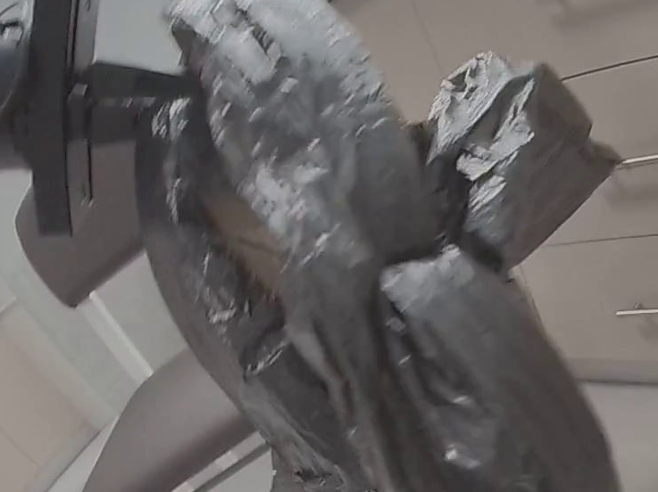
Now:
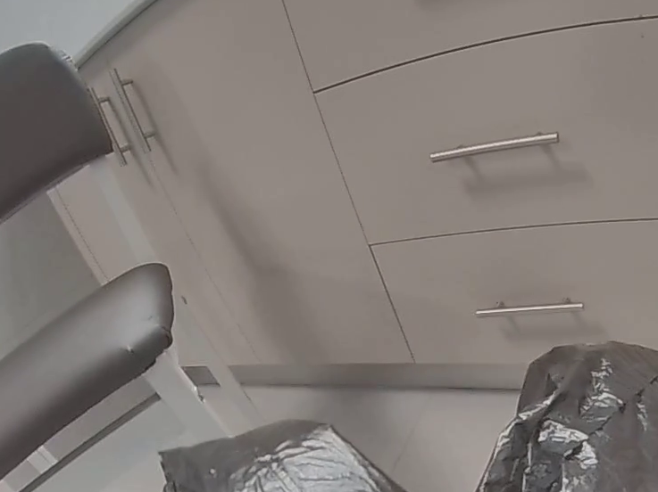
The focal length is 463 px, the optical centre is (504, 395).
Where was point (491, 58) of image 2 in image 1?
[629, 78]
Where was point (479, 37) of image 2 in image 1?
[617, 59]
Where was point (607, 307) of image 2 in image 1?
out of view
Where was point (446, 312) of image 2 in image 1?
[586, 312]
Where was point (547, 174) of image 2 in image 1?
out of view
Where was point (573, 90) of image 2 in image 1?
out of view
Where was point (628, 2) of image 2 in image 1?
out of view
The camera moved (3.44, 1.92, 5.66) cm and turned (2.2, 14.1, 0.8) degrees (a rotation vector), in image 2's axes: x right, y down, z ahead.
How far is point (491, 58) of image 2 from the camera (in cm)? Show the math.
Same point in image 1: (629, 78)
Lens distortion: too large to triangulate
Depth by eye: about 43.0 cm
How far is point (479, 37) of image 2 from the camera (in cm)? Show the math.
Same point in image 1: (617, 59)
Lens distortion: too large to triangulate
Depth by eye: about 41.6 cm
